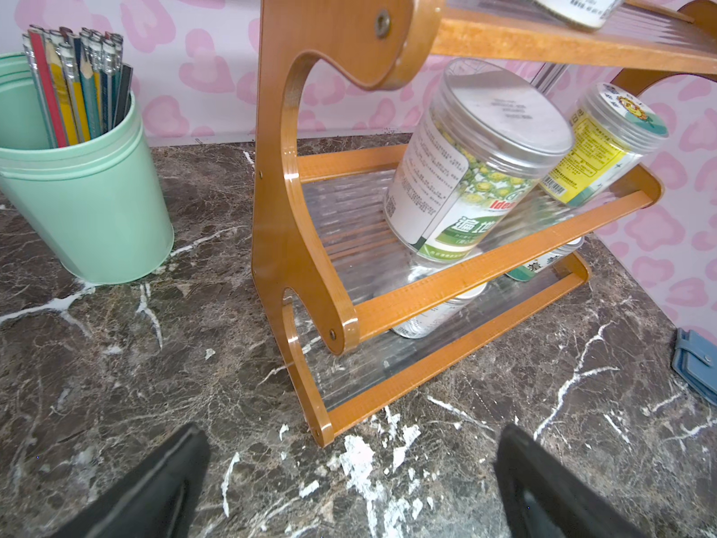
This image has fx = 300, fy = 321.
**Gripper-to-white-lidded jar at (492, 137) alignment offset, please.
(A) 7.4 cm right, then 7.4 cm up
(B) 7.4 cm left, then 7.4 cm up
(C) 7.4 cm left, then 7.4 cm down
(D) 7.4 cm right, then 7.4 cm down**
(A) 7.4 cm right, then 7.4 cm up

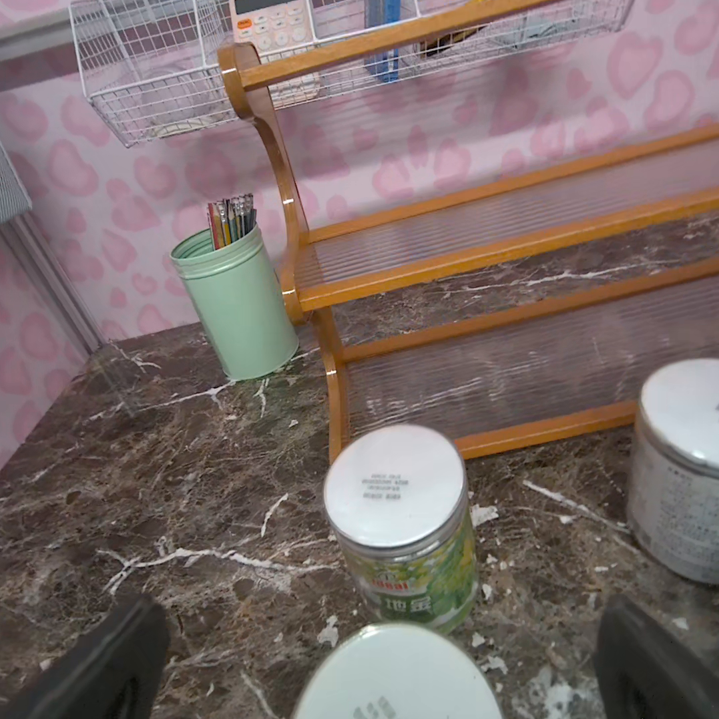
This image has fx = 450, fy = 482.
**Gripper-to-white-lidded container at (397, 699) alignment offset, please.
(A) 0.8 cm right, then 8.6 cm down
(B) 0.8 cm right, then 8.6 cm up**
(A) 0.8 cm right, then 8.6 cm down

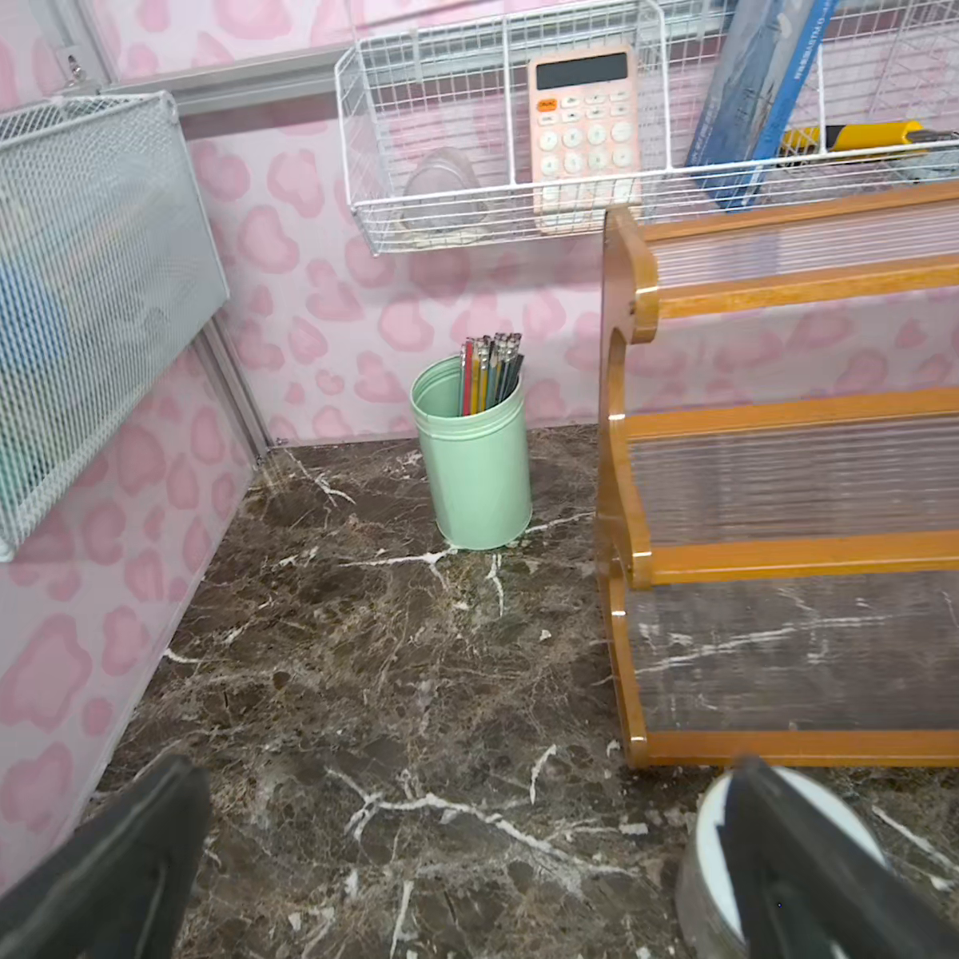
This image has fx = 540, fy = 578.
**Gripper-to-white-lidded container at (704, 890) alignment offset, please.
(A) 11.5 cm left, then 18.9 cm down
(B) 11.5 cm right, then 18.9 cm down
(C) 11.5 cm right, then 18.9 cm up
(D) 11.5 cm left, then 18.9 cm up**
(B) 11.5 cm right, then 18.9 cm down

